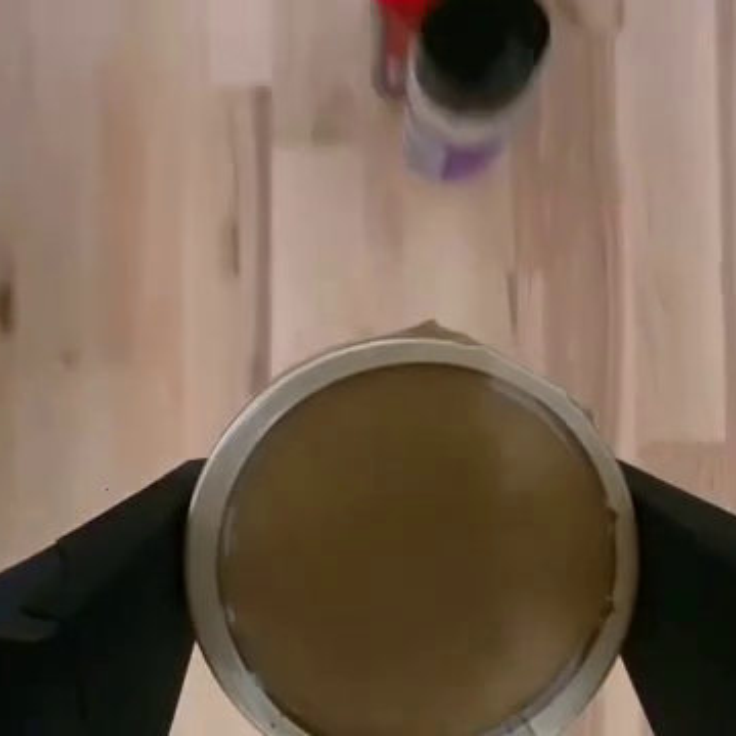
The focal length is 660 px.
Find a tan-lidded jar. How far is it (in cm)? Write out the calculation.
Pixel: (409, 536)
Edges: (187, 535), (636, 535)
Size in pixels = 636 - 187 = 449 px
Physical size ≈ 5.7 cm
Distance = focal length * physical size / size in pixels = 660 * 5.7 / 449 = 8.4 cm
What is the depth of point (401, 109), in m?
0.332
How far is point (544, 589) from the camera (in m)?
0.084
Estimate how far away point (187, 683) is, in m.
0.326
